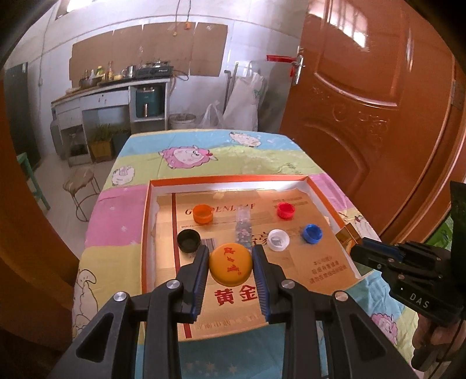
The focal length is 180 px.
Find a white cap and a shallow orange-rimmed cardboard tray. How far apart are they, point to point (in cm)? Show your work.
White cap: at (277, 240), depth: about 23.4 cm
Shallow orange-rimmed cardboard tray: at (322, 266), depth: about 22.4 cm
Difference across the image: about 8.2 cm
Depth difference = 23.4 - 22.4 = 1.0 cm
Total distance = sqrt(difference across the image^2 + depth difference^2) = sqrt(8.2^2 + 1.0^2) = 8.3 cm
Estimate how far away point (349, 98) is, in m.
0.510
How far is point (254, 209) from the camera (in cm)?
28.9
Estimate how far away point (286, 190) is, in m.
0.338
